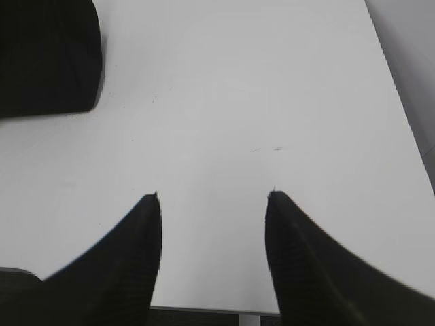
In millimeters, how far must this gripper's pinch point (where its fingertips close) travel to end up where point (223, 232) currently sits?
230

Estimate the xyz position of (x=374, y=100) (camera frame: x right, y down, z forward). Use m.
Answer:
(0.210, -0.067, 0.453)

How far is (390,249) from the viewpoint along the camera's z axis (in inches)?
13.47

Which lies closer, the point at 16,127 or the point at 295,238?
the point at 295,238

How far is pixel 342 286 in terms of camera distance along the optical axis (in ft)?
0.220

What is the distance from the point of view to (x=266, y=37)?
1.687 ft

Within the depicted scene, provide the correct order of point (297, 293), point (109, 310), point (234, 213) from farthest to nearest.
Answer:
point (234, 213), point (297, 293), point (109, 310)

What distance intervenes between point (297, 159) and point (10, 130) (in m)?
0.343

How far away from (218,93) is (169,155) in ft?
0.381

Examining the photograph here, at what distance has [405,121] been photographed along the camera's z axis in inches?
17.17

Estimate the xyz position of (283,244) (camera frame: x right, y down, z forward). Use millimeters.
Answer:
(19, 28, 99)

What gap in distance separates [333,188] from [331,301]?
0.332 meters

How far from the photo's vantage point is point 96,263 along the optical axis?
0.076 metres

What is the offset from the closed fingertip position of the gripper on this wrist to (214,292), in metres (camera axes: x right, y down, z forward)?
(-0.004, 0.107, 0.191)

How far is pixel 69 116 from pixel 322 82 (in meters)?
0.339

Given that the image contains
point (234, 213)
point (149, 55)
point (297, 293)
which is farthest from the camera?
point (149, 55)

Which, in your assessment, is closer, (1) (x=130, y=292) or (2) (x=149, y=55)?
(1) (x=130, y=292)

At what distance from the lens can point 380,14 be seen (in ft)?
1.873

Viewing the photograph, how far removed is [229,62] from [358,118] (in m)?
0.192

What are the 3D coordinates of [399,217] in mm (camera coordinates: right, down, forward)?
(194, 72, 362)

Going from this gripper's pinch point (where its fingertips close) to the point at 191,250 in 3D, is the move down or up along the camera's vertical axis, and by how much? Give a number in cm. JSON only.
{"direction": "down", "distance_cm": 7.4}

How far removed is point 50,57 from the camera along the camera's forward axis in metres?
0.341

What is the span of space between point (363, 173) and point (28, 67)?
38.3 centimetres

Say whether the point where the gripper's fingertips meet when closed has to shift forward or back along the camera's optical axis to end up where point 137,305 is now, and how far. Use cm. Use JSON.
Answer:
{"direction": "back", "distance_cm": 3.5}

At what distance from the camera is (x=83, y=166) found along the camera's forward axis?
0.378m

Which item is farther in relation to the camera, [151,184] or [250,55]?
[250,55]

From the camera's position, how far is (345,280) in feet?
0.227
